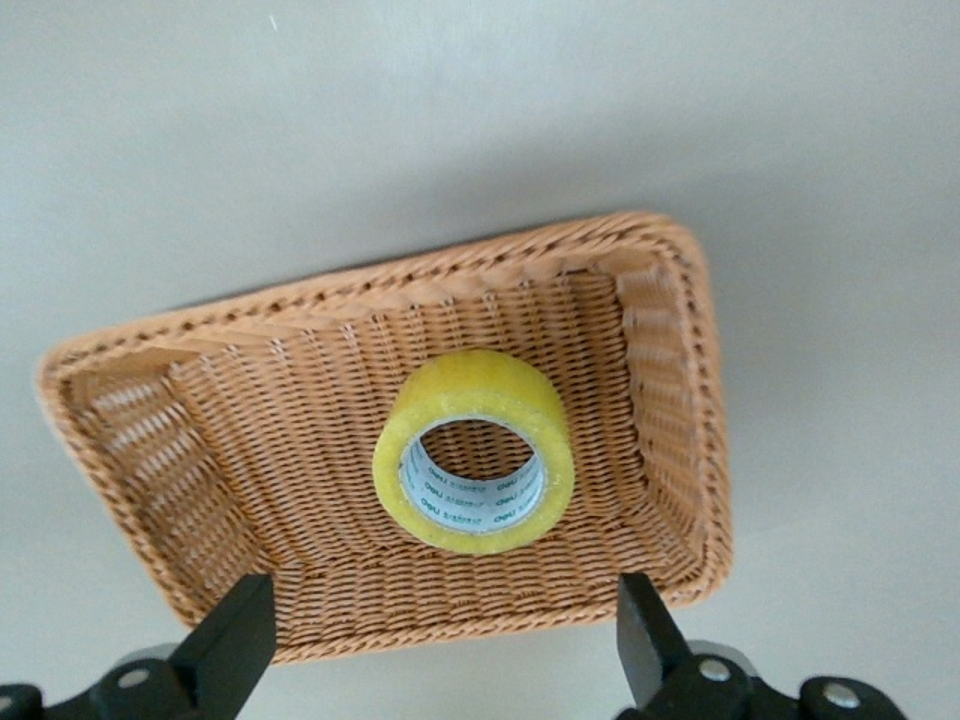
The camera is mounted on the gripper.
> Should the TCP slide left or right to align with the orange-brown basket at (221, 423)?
left
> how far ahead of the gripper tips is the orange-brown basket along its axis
8.0 inches
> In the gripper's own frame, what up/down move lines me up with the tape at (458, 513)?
down by 1.5 inches
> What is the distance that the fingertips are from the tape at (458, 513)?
6.8 inches
